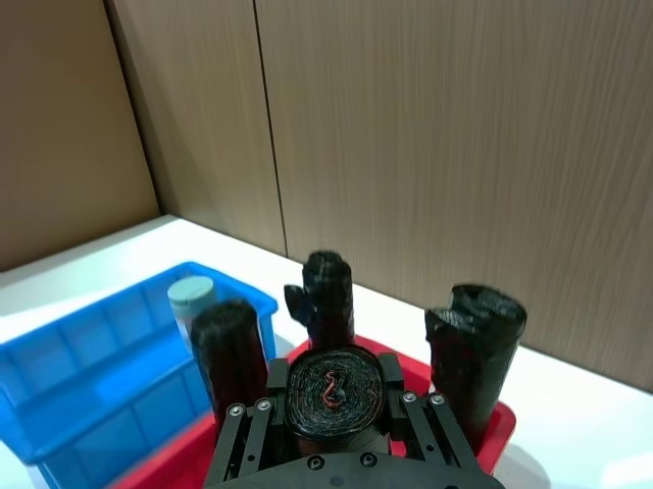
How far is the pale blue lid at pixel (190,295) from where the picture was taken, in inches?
16.6 inches.
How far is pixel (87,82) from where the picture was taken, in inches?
29.3 inches.
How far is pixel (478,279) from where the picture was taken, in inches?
17.7 inches.
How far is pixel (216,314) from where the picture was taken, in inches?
9.7 inches.
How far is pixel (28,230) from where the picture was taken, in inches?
28.7 inches.
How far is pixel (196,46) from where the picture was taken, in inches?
24.6 inches.
